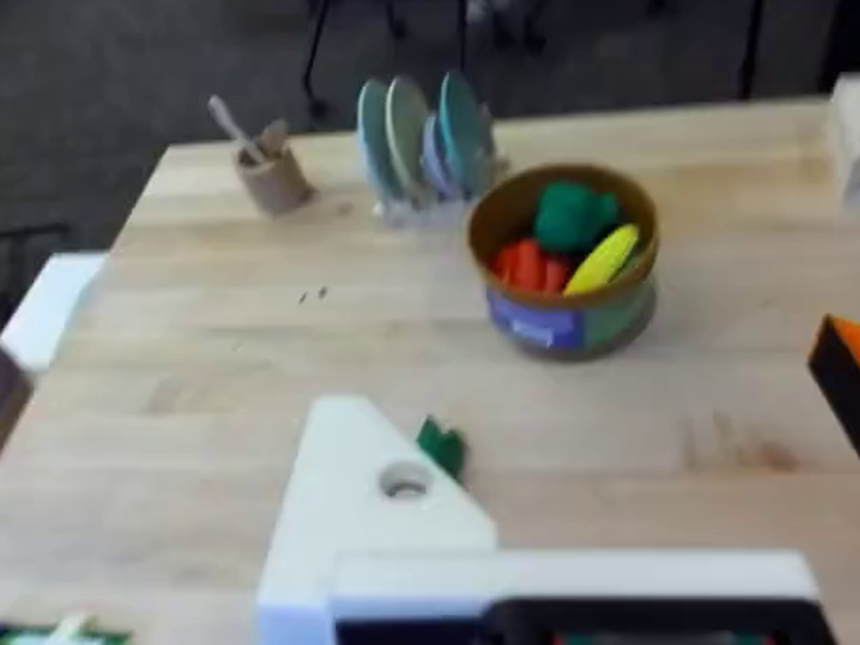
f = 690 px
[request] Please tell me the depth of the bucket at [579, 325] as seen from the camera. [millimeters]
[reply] 483 millimeters
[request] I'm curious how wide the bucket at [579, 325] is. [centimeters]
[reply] 13.4 centimeters
